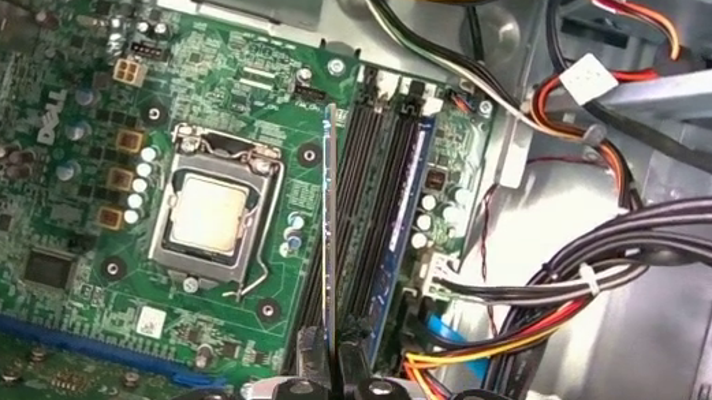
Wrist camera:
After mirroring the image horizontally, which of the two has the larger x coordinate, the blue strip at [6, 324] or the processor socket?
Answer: The blue strip.
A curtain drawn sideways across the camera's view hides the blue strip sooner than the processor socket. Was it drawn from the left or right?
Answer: Left.
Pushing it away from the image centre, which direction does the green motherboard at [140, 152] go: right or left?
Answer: Left.
